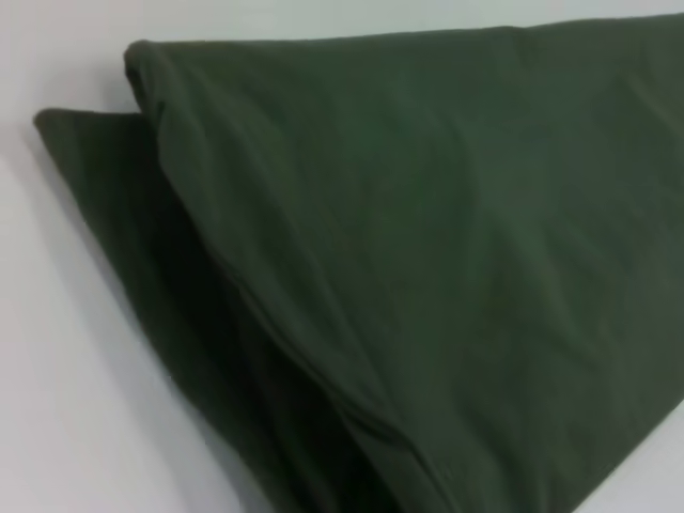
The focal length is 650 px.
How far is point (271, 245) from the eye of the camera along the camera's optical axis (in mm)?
235

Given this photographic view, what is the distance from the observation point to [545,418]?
0.261m

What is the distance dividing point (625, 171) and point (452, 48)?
12.7 centimetres

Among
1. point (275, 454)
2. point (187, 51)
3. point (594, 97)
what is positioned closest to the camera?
point (275, 454)

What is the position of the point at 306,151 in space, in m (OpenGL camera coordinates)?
(-0.012, 0.045, -0.268)

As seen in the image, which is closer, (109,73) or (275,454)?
(275,454)

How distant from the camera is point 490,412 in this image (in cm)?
25.1

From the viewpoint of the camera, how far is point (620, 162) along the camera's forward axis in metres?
0.388

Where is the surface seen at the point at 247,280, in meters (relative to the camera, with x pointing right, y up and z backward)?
(-0.030, -0.007, -0.225)

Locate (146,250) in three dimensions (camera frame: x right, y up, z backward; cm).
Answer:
(-6.5, 0.4, -22.8)

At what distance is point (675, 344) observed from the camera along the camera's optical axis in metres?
0.328

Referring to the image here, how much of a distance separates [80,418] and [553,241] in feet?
0.761

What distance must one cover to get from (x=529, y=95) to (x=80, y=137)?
0.825 ft

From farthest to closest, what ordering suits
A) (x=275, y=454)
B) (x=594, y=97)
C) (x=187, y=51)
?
(x=594, y=97) → (x=187, y=51) → (x=275, y=454)

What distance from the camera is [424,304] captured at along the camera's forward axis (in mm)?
263

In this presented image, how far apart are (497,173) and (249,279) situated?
0.158 meters

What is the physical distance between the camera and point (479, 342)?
0.267 m

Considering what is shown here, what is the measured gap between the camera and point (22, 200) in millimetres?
217

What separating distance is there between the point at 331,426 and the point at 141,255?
88 millimetres

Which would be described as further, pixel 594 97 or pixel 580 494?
pixel 594 97

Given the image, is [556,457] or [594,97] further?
[594,97]

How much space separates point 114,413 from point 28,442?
0.081 ft

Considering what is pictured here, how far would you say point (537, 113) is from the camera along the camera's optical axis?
1.220 feet
